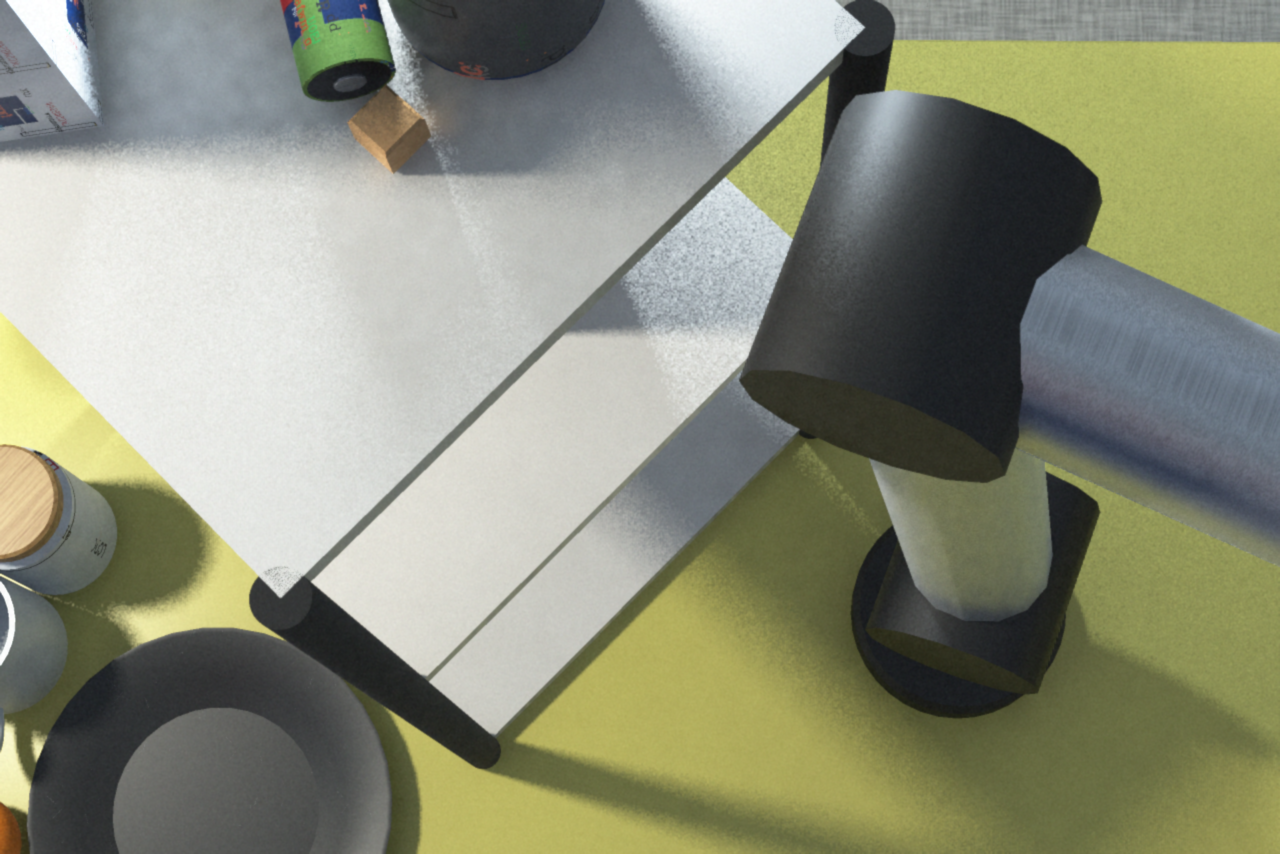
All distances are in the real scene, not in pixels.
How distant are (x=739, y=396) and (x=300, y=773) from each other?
348mm

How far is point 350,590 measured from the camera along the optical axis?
1062 millimetres

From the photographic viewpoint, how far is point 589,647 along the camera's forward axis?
1.367m

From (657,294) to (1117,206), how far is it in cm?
44.3

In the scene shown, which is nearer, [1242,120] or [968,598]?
[968,598]

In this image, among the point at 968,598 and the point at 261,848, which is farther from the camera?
the point at 261,848

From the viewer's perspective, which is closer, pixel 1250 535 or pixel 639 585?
pixel 1250 535

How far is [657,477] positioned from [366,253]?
60.8cm

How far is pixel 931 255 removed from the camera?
2.399 feet

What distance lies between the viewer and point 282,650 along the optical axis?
4.442 ft

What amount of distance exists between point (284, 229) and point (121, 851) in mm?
673

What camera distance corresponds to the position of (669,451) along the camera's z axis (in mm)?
1378

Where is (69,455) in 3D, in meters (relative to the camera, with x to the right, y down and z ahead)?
(-0.355, 0.018, 1.407)

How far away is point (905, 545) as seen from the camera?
1055 millimetres

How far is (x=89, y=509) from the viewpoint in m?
1.331

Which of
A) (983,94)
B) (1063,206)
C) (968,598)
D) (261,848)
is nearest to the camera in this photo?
(1063,206)

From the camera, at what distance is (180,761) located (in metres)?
1.358

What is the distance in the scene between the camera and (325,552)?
76.0 centimetres

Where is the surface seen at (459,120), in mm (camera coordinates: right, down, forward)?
(-63, -107, 792)

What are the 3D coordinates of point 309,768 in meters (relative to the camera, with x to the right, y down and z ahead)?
(-0.198, 0.204, 1.354)

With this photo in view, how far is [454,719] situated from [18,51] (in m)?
0.501

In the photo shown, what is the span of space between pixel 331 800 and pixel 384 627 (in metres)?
0.323

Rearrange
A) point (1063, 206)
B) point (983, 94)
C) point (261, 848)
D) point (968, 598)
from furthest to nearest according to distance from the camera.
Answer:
point (983, 94)
point (261, 848)
point (968, 598)
point (1063, 206)
